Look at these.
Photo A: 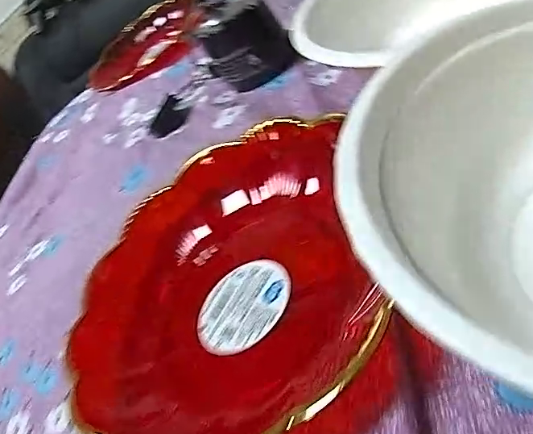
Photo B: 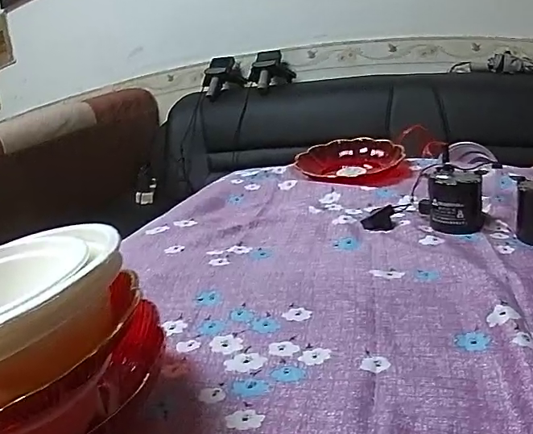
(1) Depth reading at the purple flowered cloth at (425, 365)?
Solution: The distance between the lens and the purple flowered cloth at (425, 365) is 28.3cm.
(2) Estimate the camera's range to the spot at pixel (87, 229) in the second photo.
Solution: Seen from the camera, the spot at pixel (87, 229) in the second photo lies at a depth of 28.1cm.
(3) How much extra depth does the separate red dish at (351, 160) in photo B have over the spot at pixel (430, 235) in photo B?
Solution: The camera's distance to the separate red dish at (351, 160) in photo B is greater than its distance to the spot at pixel (430, 235) in photo B by 29.2cm.
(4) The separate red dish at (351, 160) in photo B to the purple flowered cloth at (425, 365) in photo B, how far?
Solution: A string stretched from the separate red dish at (351, 160) in photo B to the purple flowered cloth at (425, 365) in photo B would measure 51.7cm.
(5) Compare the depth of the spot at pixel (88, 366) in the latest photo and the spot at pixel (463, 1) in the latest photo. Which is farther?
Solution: Measured from the camera, the farther of the spot at pixel (88, 366) in the latest photo and the spot at pixel (463, 1) in the latest photo is the spot at pixel (463, 1) in the latest photo.
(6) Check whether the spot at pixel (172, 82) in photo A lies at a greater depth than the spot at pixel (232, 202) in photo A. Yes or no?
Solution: yes
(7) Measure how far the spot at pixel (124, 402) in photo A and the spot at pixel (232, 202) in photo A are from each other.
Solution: The spot at pixel (124, 402) in photo A and the spot at pixel (232, 202) in photo A sit about 10.4cm from each other.
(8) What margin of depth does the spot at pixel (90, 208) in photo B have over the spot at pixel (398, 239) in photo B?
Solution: With the spot at pixel (398, 239) in photo B set to zero depth, the spot at pixel (90, 208) in photo B sits at 115.2cm.
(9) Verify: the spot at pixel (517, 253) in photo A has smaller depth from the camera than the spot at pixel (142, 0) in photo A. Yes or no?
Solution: yes
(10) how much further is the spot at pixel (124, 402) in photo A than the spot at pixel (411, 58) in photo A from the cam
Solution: The depth gap between the spot at pixel (411, 58) in photo A and the farther spot at pixel (124, 402) in photo A is 2.7cm.
